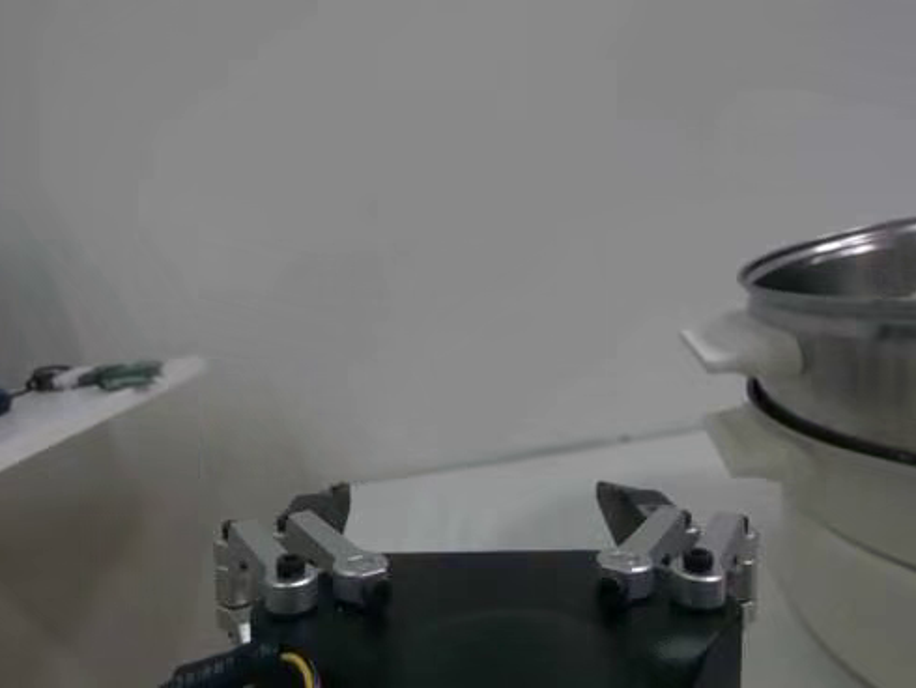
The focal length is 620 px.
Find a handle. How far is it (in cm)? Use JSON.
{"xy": [733, 343], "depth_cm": 32.7}
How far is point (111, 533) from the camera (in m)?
0.850
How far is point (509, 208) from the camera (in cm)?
68.4
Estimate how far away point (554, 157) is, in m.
0.665
